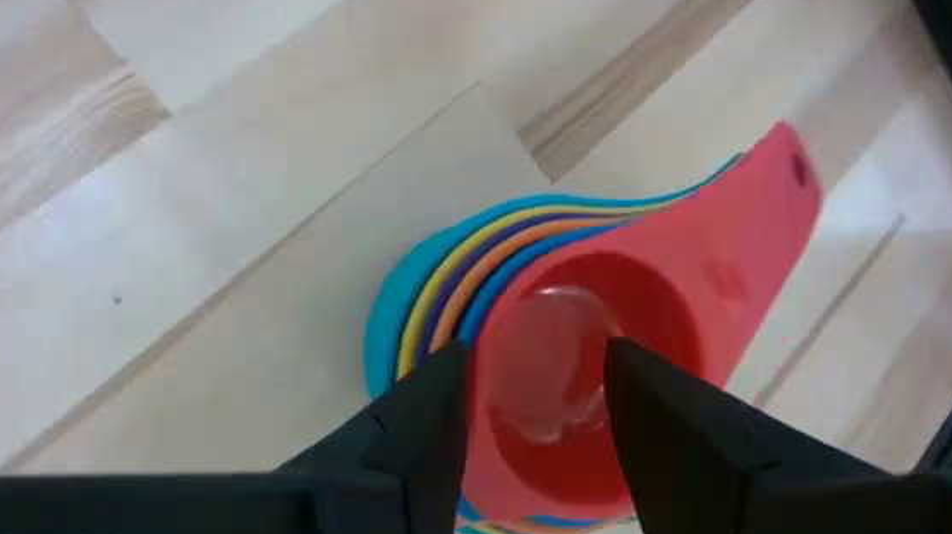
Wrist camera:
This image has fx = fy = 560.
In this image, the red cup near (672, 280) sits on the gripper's right.
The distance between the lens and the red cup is 12.8 cm.
